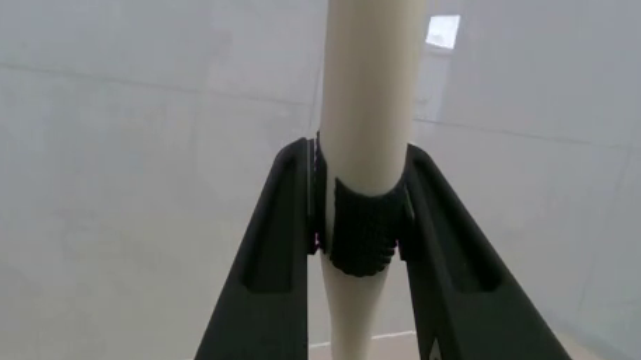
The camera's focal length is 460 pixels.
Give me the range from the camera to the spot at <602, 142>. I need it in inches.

33.5 inches.

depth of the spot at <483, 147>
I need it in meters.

Close to 0.823 meters.

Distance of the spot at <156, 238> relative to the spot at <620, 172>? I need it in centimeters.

The distance is about 82.8 centimeters.

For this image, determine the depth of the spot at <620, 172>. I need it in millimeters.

Depth: 866 millimeters.

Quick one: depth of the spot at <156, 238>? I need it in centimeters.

About 59.7 centimeters.

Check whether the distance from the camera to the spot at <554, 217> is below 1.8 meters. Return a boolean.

true

